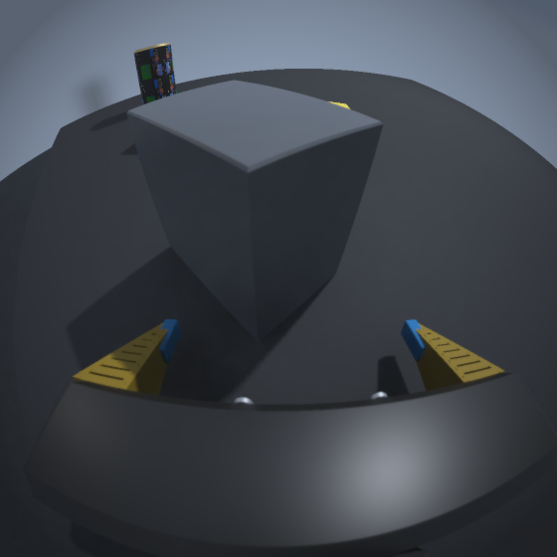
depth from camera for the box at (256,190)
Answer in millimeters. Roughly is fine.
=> The z-distance from the camera to the box at (256,190) is 53 millimetres.
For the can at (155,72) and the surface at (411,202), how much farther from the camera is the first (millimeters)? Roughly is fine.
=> From the camera, the can at (155,72) is more distant than the surface at (411,202) by 91 millimetres.
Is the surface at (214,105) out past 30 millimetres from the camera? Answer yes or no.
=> yes
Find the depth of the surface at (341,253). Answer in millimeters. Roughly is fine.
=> The surface at (341,253) is at a depth of 130 millimetres.
